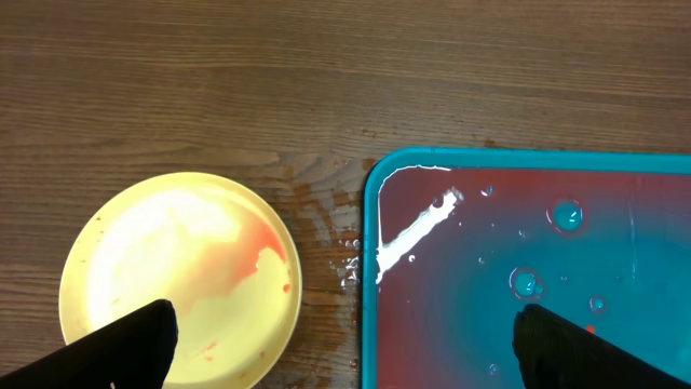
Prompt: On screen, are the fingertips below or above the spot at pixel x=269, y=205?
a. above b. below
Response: b.

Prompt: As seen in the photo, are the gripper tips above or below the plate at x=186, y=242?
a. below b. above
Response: a.

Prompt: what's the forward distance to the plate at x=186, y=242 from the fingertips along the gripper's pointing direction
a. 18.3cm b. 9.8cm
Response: a.

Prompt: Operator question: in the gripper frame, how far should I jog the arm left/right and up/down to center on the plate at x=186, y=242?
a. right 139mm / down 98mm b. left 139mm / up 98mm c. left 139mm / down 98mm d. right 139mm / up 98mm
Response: c.

